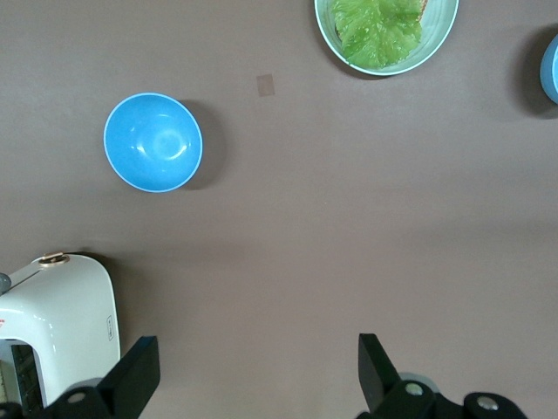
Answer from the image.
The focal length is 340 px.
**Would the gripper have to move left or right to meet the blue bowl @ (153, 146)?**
Left

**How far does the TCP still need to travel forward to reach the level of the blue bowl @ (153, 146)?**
About 0.352 m

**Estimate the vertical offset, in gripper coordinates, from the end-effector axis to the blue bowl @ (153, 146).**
Up by 0.132 m

